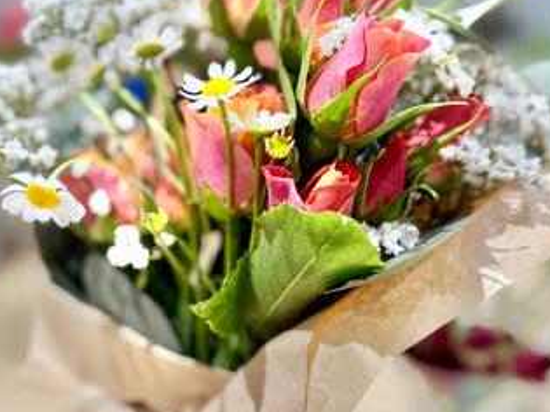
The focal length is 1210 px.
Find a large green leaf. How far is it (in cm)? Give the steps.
Position in the image: (288, 271)
Endpoints: (208, 323), (360, 226)
Size in the image = √((360 − 208)² + (323 − 226)²) = 180 px
Actual size ≈ 5.5 cm
Depth = focal length × actual size ÷ size in the image = 1210 × 5.5 ÷ 180 = 37.0 cm
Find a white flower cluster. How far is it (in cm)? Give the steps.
Position in the image: (105, 27)
Endpoints: (25, 41), (201, 7)
Size in the image = √((201 − 25)² + (41 − 7)²) = 179 px
Actual size ≈ 6.1 cm
Depth = focal length × actual size ÷ size in the image = 1210 × 6.1 ÷ 179 = 41.2 cm
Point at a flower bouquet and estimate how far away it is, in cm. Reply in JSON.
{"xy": [247, 215], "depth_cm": 39.8}
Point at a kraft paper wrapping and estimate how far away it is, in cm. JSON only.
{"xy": [304, 358], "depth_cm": 38.4}
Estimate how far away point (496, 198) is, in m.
0.40
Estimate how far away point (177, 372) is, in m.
0.41
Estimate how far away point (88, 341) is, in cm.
43.3
